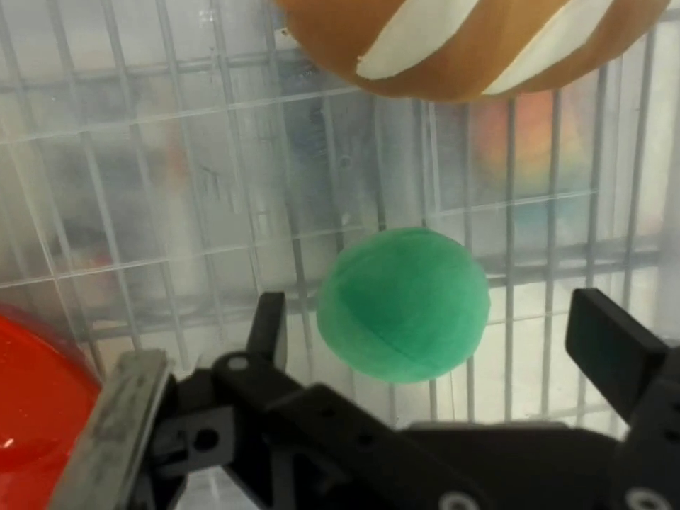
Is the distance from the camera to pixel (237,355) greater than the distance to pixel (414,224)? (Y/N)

N

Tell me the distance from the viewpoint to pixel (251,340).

Roughly 13 cm

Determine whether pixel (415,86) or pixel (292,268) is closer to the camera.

Pixel (415,86)

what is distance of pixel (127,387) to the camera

Roughly 10 cm

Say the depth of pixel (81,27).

Roughly 20 cm

